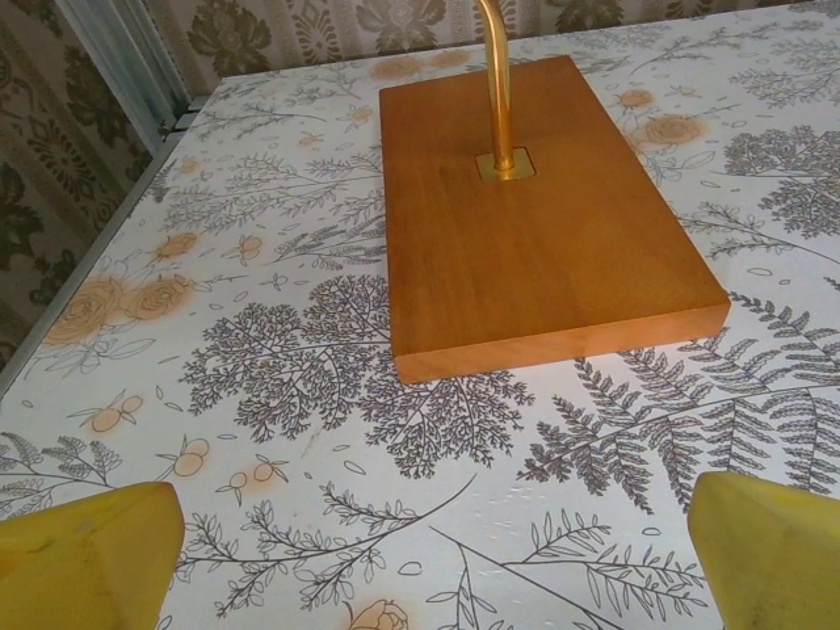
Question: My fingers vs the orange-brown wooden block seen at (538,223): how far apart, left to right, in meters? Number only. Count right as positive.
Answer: 0.046

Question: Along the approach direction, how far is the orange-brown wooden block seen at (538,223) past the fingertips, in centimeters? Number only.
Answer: 14.4

